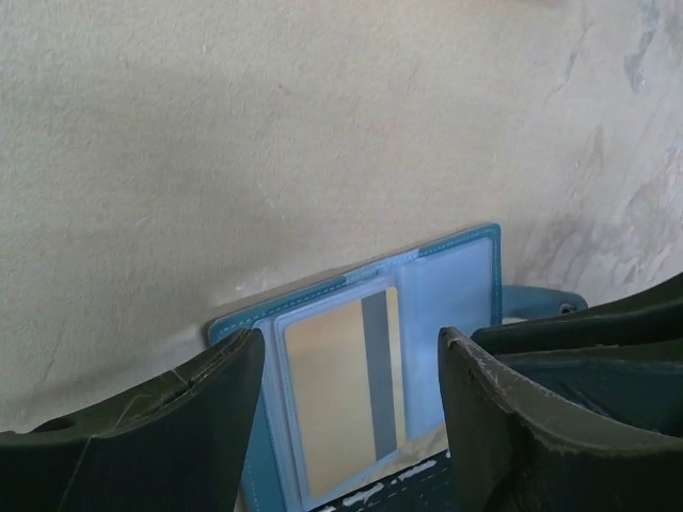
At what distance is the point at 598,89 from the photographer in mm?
277

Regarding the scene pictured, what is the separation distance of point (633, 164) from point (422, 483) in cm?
27.4

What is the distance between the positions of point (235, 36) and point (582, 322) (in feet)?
0.555

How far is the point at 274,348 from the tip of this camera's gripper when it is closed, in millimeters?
44

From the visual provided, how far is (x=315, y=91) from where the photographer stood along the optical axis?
0.167m

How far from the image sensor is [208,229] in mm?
156

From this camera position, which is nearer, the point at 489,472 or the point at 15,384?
the point at 489,472

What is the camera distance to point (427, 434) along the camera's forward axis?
0.254m

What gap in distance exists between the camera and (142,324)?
0.151 meters

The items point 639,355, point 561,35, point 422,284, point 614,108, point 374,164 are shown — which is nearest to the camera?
point 639,355

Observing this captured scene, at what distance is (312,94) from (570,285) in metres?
0.241

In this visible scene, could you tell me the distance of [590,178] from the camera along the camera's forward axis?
297 mm

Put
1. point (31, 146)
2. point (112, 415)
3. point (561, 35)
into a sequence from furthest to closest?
point (561, 35) > point (31, 146) > point (112, 415)

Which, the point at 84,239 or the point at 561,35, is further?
the point at 561,35

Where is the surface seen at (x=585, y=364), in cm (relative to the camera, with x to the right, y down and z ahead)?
(8.9, 3.9, 16.0)

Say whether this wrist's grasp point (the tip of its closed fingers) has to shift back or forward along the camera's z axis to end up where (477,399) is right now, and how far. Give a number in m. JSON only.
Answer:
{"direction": "back", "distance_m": 0.055}

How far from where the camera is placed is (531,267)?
0.916 feet

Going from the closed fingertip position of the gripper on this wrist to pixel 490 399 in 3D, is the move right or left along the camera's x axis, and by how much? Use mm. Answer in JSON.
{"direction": "right", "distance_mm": 26}

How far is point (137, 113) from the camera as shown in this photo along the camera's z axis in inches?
5.36

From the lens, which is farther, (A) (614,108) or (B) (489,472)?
(A) (614,108)

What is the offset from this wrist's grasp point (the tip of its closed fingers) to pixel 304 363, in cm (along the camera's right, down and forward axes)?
(-1.7, 1.8, 4.1)

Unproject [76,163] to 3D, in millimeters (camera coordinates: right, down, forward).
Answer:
(-73, -25, 131)

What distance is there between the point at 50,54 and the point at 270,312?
0.102 metres

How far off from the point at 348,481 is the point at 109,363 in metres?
0.133

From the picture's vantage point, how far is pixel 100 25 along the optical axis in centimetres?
12.6

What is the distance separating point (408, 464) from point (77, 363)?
18.0 centimetres

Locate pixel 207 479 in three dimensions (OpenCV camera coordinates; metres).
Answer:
(-0.028, 0.048, 0.098)
